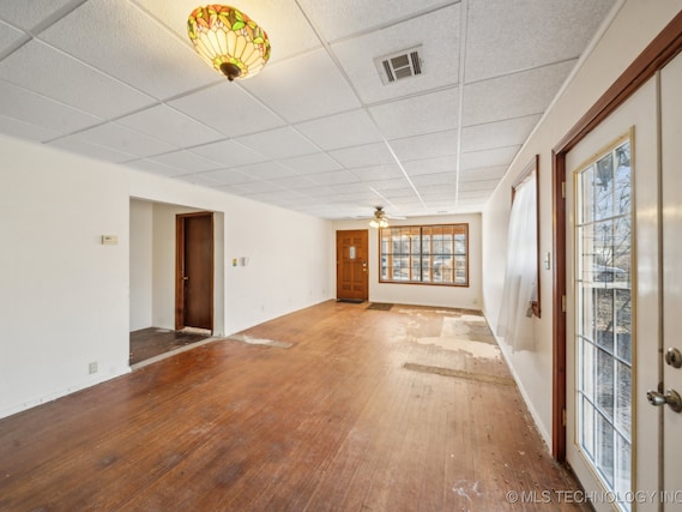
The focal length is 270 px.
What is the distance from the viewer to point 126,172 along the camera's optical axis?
3.28 metres

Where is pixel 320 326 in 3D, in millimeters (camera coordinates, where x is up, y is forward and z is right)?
(-1407, 5296, -402)

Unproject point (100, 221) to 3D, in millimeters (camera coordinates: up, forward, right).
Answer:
(393, 3013, -2726)

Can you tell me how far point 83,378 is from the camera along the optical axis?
2.86 m

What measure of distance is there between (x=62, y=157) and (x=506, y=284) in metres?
4.83

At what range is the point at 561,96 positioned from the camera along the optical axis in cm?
173

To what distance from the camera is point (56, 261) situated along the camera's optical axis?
2683mm

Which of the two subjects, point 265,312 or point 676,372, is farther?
point 265,312

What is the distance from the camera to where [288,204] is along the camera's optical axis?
5686mm

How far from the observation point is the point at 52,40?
4.37 ft

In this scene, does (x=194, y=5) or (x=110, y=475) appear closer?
(x=194, y=5)

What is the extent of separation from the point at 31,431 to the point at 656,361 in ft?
13.2

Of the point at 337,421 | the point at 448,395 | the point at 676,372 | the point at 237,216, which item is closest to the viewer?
the point at 676,372

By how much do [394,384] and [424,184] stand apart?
109 inches

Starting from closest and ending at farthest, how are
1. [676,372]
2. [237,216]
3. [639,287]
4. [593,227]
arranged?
1. [676,372]
2. [639,287]
3. [593,227]
4. [237,216]

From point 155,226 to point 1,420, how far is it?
11.5ft

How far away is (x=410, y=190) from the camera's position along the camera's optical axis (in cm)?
434

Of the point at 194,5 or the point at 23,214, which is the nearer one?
the point at 194,5

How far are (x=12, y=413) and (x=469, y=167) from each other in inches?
206

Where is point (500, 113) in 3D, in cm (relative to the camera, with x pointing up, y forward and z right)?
(107, 201, 120)

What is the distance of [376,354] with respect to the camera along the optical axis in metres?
3.86

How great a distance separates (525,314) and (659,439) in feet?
5.01

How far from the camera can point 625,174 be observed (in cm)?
118
